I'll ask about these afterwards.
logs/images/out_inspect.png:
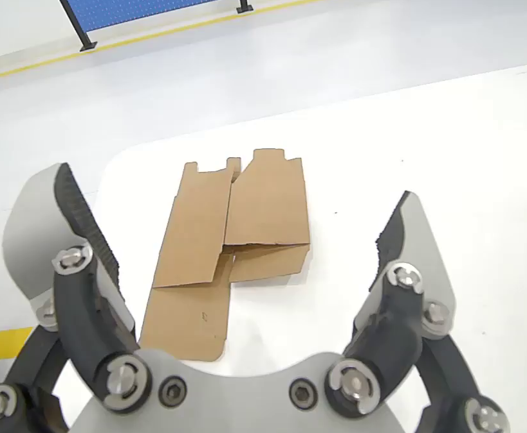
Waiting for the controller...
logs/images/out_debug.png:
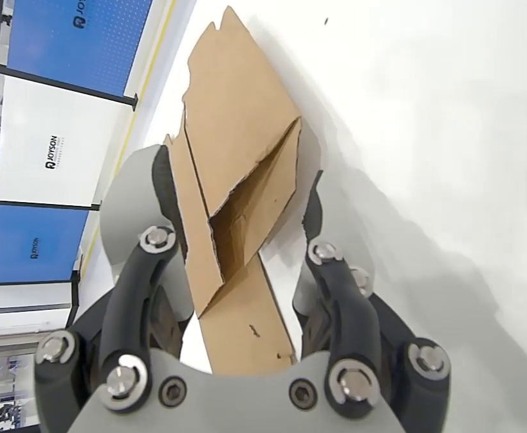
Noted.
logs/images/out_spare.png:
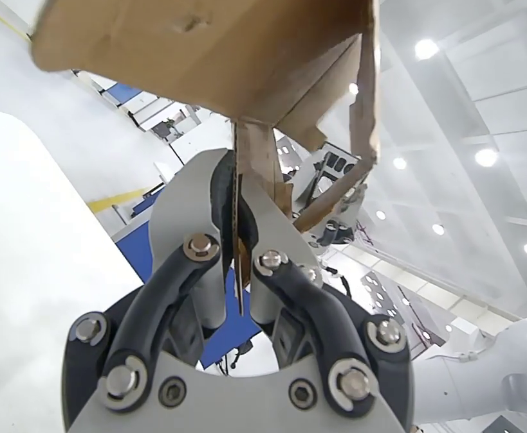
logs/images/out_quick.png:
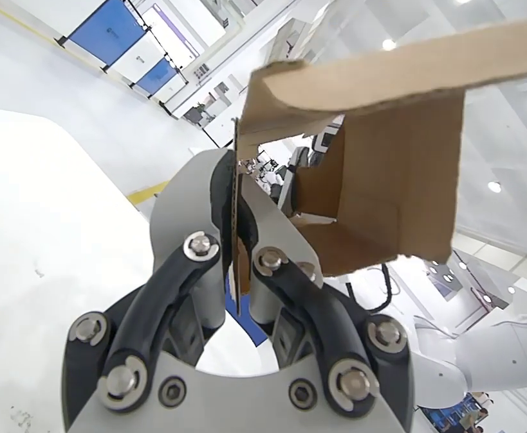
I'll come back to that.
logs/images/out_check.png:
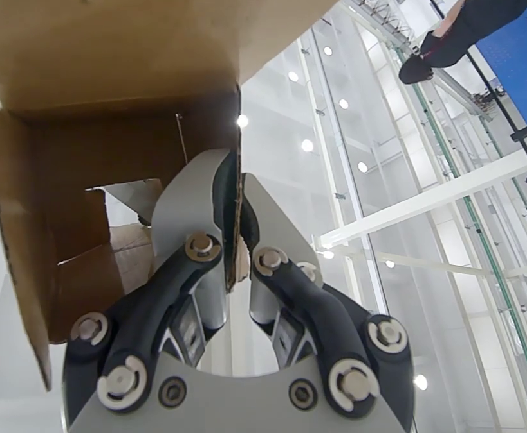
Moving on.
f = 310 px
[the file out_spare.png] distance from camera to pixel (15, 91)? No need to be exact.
2.26 m
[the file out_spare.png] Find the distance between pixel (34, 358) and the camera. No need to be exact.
0.26 m
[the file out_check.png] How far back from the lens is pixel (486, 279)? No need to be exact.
5.31 m
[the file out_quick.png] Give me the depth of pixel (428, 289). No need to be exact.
7.23 m
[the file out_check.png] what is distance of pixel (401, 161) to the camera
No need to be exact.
5.69 m
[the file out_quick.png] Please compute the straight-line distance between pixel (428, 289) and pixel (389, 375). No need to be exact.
8.16 m
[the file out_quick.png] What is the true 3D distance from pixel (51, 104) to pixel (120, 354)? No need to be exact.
3.03 m
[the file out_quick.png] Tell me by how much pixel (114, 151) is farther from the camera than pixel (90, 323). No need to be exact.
2.85 m
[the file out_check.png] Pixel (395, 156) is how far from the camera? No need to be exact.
5.78 m
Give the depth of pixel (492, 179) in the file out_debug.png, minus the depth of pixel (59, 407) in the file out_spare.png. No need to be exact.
-0.16 m
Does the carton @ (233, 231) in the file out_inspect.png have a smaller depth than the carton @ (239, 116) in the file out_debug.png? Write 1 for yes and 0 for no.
0
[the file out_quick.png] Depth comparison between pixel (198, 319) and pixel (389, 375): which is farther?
pixel (198, 319)
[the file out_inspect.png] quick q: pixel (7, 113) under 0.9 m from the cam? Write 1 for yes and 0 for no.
0
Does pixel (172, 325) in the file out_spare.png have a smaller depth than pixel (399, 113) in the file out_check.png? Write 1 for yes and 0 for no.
1
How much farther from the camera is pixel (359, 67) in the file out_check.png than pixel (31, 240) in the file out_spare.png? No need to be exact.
6.34 m
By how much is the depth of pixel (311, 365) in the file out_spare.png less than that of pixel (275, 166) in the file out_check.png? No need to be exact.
5.02 m
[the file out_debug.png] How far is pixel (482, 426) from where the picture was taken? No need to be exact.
0.10 m
